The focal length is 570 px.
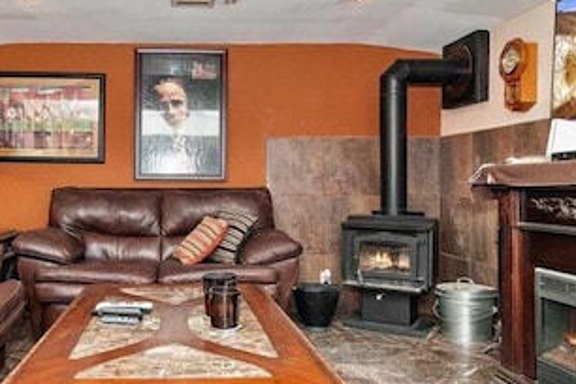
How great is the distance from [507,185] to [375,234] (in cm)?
143

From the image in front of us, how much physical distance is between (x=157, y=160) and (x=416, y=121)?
2.17 meters

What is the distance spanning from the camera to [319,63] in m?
4.84

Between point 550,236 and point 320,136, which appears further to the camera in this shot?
point 320,136

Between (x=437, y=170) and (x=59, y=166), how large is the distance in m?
3.11

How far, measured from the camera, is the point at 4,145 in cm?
429

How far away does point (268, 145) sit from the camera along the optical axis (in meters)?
4.78

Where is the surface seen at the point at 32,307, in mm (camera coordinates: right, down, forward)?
(-1677, 766, 3515)

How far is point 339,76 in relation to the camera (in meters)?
4.88

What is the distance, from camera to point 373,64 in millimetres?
4936

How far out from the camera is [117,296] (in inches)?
96.5

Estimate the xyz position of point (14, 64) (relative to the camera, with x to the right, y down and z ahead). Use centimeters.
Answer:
(-222, -104, 430)

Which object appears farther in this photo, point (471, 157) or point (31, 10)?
point (471, 157)

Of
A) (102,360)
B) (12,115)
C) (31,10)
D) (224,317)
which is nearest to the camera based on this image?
(102,360)

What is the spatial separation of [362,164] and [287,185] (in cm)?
63

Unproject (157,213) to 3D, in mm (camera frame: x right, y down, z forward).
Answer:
(-1013, 165, 4278)

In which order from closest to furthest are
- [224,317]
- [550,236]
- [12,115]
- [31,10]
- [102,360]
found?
[102,360], [224,317], [550,236], [31,10], [12,115]

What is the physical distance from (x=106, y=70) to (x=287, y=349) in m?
3.38

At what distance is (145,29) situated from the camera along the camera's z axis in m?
4.18

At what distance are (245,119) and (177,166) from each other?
0.68 m

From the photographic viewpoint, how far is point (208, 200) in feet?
14.3

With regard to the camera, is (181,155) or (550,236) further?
(181,155)

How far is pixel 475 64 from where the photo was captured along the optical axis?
442 centimetres
